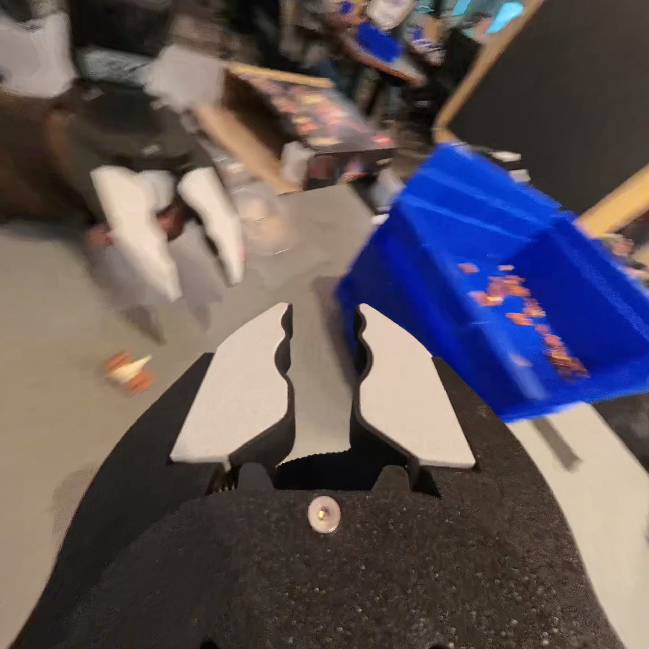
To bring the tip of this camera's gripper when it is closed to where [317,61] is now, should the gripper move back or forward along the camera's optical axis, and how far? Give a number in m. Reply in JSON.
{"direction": "forward", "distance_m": 1.880}

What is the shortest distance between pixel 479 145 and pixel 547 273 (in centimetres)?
26.6

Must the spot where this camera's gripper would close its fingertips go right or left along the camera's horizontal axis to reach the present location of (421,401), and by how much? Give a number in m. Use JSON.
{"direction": "right", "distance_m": 0.028}

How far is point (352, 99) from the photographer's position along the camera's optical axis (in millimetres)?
2595

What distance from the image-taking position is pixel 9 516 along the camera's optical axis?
0.179 m

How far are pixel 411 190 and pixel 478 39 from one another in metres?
4.130

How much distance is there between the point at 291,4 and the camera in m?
1.695

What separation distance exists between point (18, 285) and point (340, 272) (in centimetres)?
36.3

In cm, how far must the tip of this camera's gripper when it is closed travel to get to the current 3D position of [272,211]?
33.1

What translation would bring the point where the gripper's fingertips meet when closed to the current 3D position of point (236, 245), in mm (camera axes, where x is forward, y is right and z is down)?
(73, -70, -55)

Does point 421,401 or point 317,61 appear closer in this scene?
point 421,401

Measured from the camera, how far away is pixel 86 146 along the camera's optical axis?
173 millimetres

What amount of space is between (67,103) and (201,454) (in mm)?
239

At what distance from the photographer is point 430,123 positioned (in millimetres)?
3811

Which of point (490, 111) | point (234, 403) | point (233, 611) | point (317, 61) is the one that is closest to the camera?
point (233, 611)

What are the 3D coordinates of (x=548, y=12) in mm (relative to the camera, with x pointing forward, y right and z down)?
(405, 333, -463)

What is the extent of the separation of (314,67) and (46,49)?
2205 mm

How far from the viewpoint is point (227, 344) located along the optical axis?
0.319ft

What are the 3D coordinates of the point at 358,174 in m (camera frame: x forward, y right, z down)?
(0.589, 0.074, -0.324)

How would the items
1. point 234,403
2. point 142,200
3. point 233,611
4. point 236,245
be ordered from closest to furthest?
1. point 233,611
2. point 234,403
3. point 142,200
4. point 236,245

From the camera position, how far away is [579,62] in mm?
396

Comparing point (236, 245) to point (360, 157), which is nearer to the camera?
point (236, 245)

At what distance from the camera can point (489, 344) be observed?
18.8 cm

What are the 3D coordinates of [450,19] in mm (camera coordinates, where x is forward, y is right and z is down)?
(3637, 1677, -4075)

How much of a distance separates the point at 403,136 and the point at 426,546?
4.417 metres

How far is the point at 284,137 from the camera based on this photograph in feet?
1.937

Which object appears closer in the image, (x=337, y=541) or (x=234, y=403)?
(x=337, y=541)
